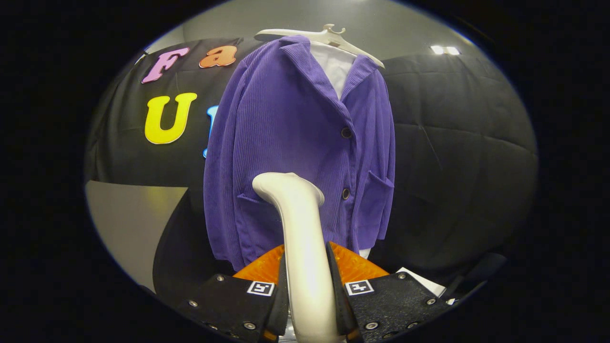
Prompt: Could you estimate how far the white inner garment at (336, 69) is from the camera? Roughly is fine.
Response: 0.24 m.

Prompt: The spot at pixel (375, 201) — depth? Roughly is fine.
Response: 0.30 m.

Prompt: Give me the direct distance from the spot at pixel (416, 237) to the white inner garment at (336, 69). Roughly is fine.
Response: 0.80 m.

Prompt: I'd like to know how much farther the spot at pixel (202, 166) is than the spot at pixel (239, 197) from where the camera is. Roughly is fine.
Response: 0.42 m.

Prompt: Next, the distance between the spot at pixel (375, 201) and the spot at pixel (202, 166). Roughly is fine.
Response: 0.75 m.

Prompt: Compare the depth of the spot at pixel (416, 237) and the spot at pixel (268, 86). Which is farther?
Response: The spot at pixel (416, 237).

Prompt: The spot at pixel (221, 110) or the spot at pixel (254, 278): which one is nearer the camera?
Response: The spot at pixel (254, 278).

